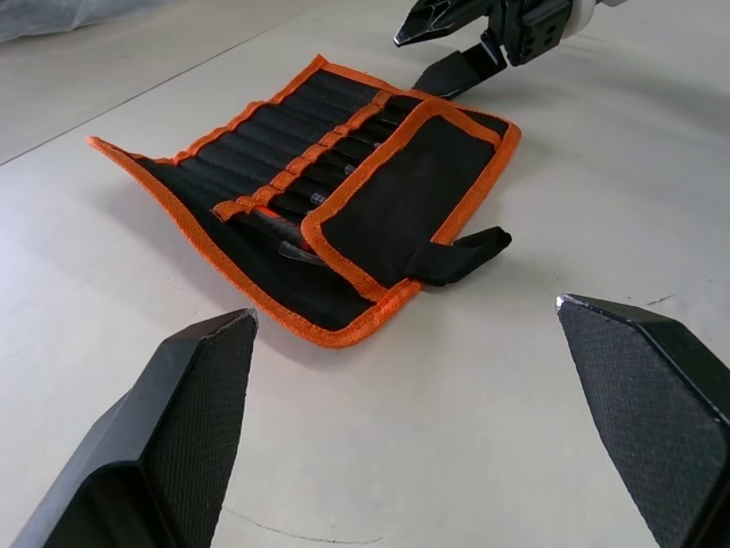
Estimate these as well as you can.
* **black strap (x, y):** column 462, row 255
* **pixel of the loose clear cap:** not in the image
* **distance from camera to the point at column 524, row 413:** 16 centimeters
